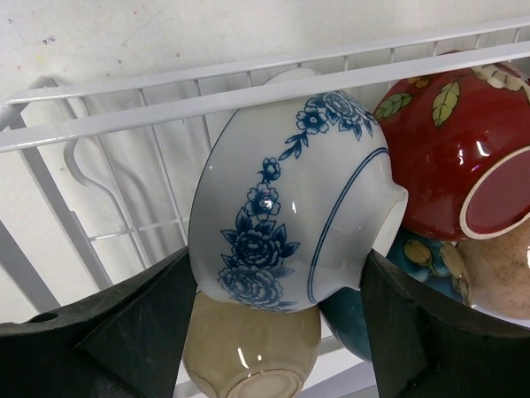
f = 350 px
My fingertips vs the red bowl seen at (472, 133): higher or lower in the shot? The fingertips are lower in the shot.
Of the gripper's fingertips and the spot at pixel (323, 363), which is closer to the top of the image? The gripper's fingertips are closer to the top edge than the spot at pixel (323, 363).
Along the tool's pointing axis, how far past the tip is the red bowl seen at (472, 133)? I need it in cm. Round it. 5cm ahead.
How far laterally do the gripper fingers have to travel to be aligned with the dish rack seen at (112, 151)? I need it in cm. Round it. Approximately 11cm left.
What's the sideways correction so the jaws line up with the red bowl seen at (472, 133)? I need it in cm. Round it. Best guess: 9cm right.
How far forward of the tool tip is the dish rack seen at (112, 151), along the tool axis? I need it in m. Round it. Approx. 0.09m.
